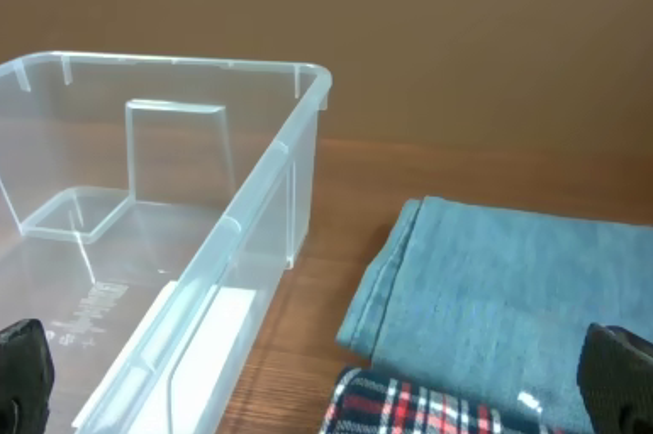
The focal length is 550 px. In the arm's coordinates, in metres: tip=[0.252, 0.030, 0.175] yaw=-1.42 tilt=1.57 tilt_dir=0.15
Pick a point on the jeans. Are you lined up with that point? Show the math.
Jeans: at (557, 294)
Where the gripper would land, going straight down: below the image
Offset right in the image ≈ 0.136 m
Offset up in the image ≈ 0.193 m
Image right, in the arm's axes = (cos(yaw), sin(yaw)) = (cos(-1.42), sin(-1.42)) = (0.150, -0.989)
Image up, in the arm's axes = (-sin(yaw), cos(yaw)) = (0.989, 0.150)
Move = offset right × image right + offset up × image up = 0.136 × (0.150, -0.989) + 0.193 × (0.989, 0.150) = (0.211, -0.106) m
Target = tip + move = (0.252, 0.030) + (0.211, -0.106) = (0.463, -0.076) m
Distance to move = √(0.211² + (-0.106)²) = 0.236 m
Lined up (within 0.02 m)? 0.236 ≥ 0.02, so no
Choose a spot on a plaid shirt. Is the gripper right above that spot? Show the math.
Plaid shirt: at (452, 419)
Where the gripper would land, going straight down: below the image
Offset right in the image ≈ 0.054 m
Offset up in the image ≈ 0.099 m
Image right, in the arm's axes = (cos(yaw), sin(yaw)) = (cos(-1.42), sin(-1.42)) = (0.150, -0.989)
Image up, in the arm's axes = (-sin(yaw), cos(yaw)) = (0.989, 0.150)
Move = offset right × image right + offset up × image up = 0.054 × (0.150, -0.989) + 0.099 × (0.989, 0.150) = (0.106, -0.039) m
Target = tip + move = (0.252, 0.030) + (0.106, -0.039) = (0.358, -0.009) m
Distance to move = √(0.106² + (-0.039)²) = 0.113 m
Lined up (within 0.02 m)? 0.113 ≥ 0.02, so no
